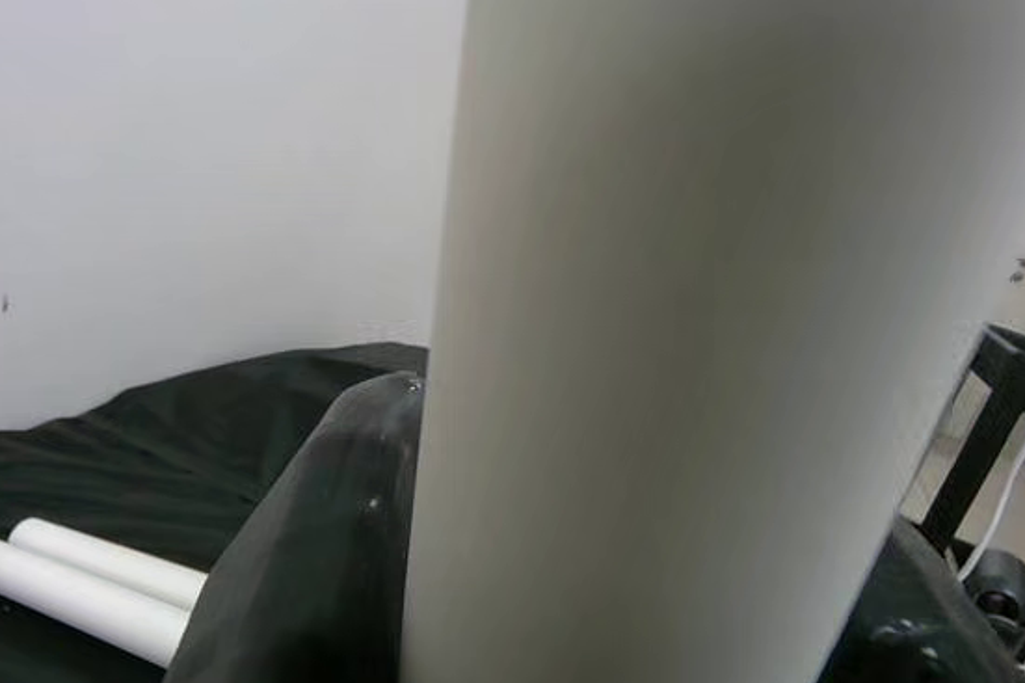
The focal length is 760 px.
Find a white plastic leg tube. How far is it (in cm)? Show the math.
Position in the image: (138, 624)
Edge pixels: (47, 614), (68, 566)
Size in the image = √((68 − 47)² + (614 − 566)²) = 52 px
Physical size ≈ 2.9 cm
Distance from the camera = focal length × physical size ÷ size in the image = 760 × 2.9 ÷ 52 = 42.4 cm
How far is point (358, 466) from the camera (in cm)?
6.8
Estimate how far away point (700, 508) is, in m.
0.061
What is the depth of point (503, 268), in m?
0.061
